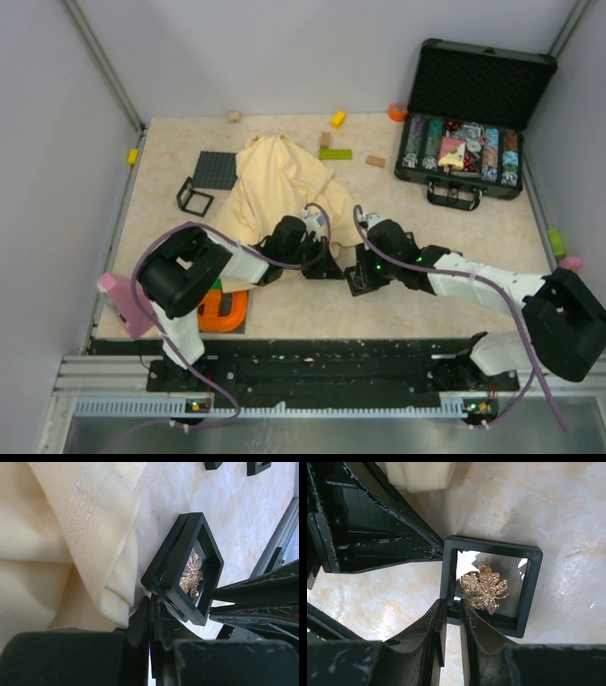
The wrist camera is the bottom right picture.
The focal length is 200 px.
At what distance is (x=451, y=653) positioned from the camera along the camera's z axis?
205 millimetres

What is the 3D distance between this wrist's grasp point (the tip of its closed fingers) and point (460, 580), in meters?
0.026

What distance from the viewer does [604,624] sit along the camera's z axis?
5.92 inches

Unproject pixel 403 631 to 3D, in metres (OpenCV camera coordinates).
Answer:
(-0.023, 0.025, 0.088)

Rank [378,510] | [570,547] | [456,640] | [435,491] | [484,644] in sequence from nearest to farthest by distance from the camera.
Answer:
[484,644] → [378,510] → [570,547] → [435,491] → [456,640]

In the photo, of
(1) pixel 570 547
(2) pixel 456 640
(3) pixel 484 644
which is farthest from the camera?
(2) pixel 456 640

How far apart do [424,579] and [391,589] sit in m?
0.042

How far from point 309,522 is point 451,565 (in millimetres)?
94

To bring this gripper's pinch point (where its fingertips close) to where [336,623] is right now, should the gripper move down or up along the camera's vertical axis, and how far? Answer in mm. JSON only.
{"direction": "down", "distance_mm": 41}

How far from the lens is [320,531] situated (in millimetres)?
113

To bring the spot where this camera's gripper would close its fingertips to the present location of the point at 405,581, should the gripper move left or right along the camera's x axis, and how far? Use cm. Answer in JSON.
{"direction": "left", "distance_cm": 4.7}

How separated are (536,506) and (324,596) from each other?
254mm

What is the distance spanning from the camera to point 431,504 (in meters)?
0.171

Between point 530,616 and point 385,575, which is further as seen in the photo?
point 385,575

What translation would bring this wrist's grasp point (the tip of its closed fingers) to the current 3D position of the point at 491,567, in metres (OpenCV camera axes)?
(0.031, -0.026, 0.012)

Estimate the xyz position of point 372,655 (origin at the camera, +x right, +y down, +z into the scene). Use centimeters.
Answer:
(-1.3, 1.3, 3.2)

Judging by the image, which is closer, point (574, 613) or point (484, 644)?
point (484, 644)

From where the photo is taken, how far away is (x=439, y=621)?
99 millimetres

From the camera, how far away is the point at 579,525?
139mm

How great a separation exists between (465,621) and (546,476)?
0.114 metres

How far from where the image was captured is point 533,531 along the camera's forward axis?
0.150 metres

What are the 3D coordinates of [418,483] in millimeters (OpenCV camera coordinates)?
(-26, -60, 134)

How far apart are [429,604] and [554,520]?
5.11 inches

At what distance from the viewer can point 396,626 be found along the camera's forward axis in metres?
0.220

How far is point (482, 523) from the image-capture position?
0.161m

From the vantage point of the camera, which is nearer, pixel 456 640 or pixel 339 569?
pixel 339 569

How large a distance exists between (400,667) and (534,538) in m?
0.138
